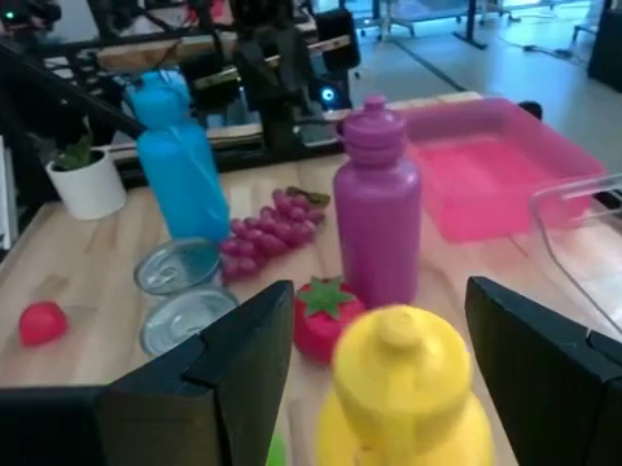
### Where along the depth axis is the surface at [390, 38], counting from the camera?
484.9 cm

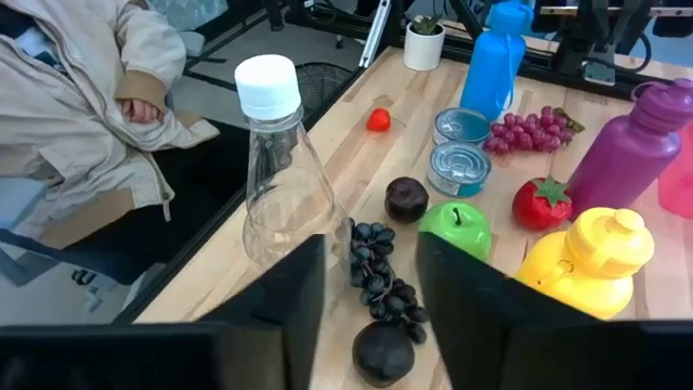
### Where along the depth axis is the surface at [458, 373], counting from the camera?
8.1 cm

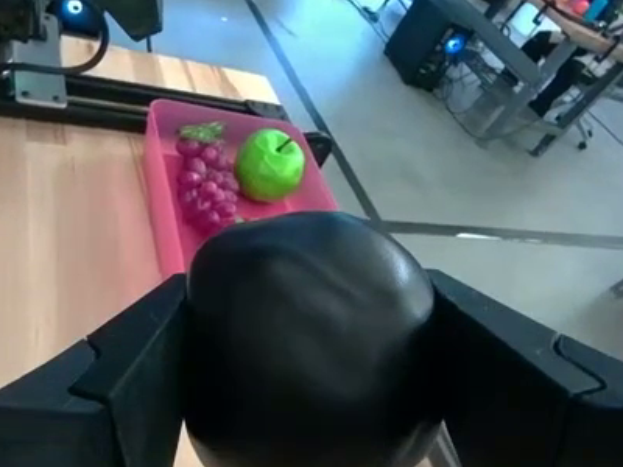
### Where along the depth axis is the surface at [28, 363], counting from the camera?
35.2 cm

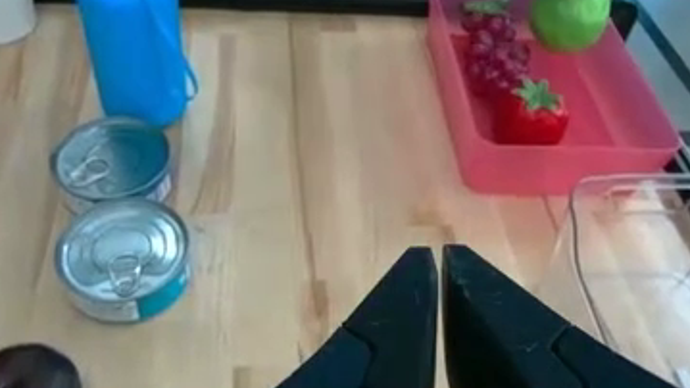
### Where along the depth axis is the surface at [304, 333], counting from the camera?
43.9 cm

